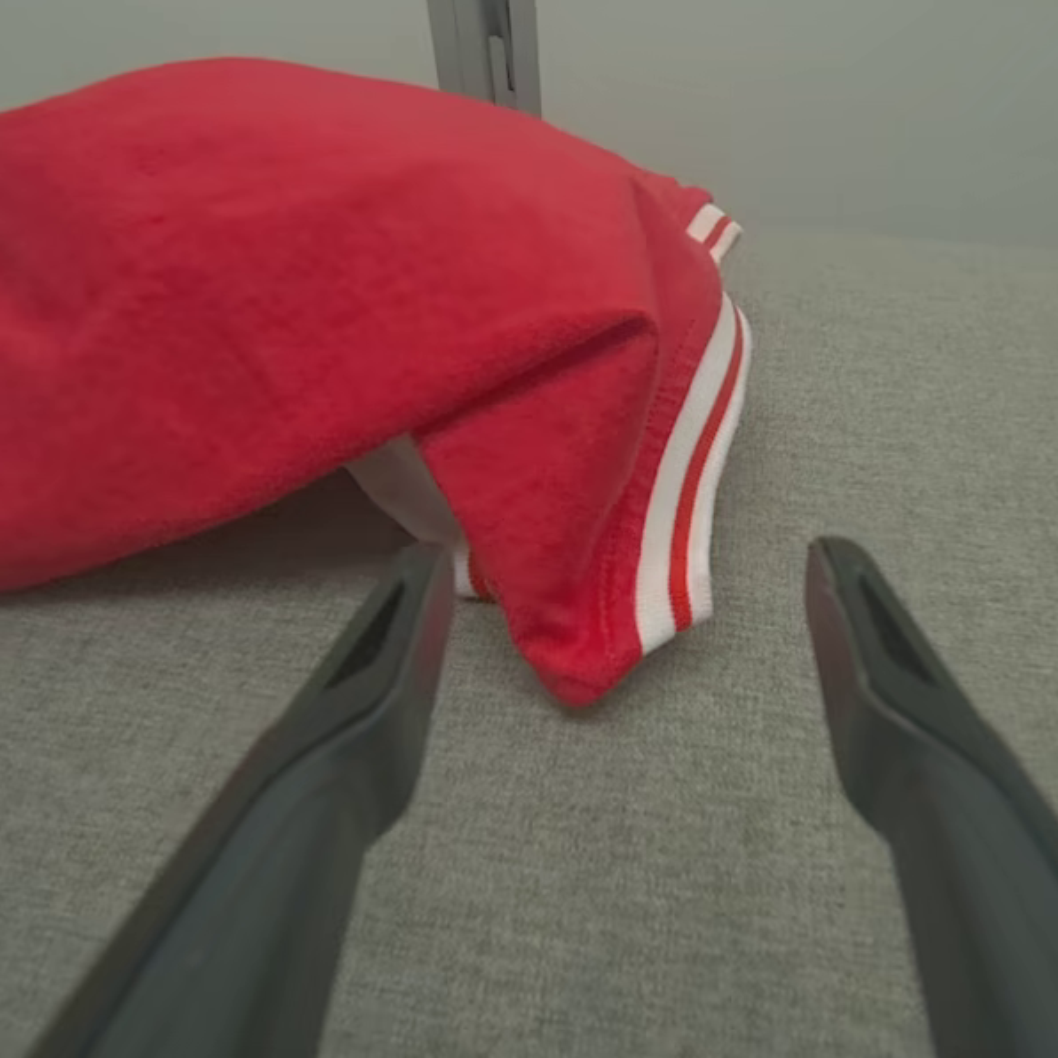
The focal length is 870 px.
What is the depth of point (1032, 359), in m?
0.27
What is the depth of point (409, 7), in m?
0.58
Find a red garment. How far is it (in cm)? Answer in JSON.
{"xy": [38, 332], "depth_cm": 16.5}
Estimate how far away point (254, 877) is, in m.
0.06
